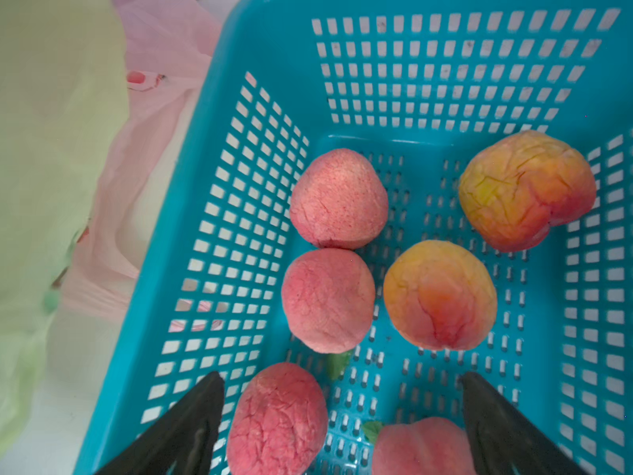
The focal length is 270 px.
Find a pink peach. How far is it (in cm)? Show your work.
Pixel: (277, 420)
Edges: (234, 418), (326, 418)
Apparent size = 326 − 234 = 92 px
True size ≈ 5.7 cm
Distance from the camera = focal length × true size / apparent size = 270 × 5.7 / 92 = 16.7 cm
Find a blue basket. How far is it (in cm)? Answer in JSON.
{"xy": [449, 61], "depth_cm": 17.6}
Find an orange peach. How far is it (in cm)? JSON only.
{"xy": [439, 294], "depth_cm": 14.1}
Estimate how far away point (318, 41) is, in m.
0.184
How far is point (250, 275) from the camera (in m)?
0.193
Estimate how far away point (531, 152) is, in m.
0.150
